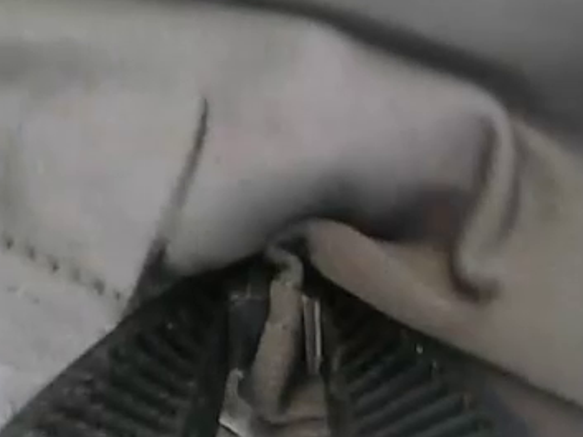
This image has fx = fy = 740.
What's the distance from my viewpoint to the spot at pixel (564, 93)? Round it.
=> 11cm
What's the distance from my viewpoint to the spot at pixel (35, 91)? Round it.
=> 11cm
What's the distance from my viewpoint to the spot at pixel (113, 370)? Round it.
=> 10cm
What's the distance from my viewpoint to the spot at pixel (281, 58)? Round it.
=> 11cm
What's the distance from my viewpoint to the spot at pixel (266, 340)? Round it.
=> 12cm
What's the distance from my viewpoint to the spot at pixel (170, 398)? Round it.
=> 10cm
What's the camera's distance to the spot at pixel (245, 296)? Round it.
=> 12cm
